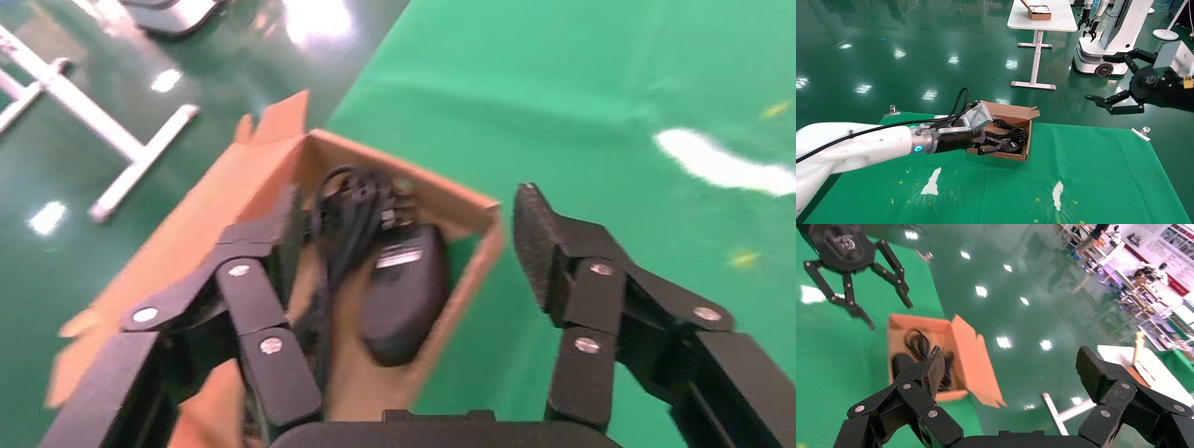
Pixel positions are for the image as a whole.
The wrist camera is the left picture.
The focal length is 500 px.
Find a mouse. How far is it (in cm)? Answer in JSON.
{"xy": [404, 294], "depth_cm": 33.3}
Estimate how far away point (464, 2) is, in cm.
52.2
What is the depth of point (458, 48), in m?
0.488
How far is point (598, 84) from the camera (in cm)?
41.6
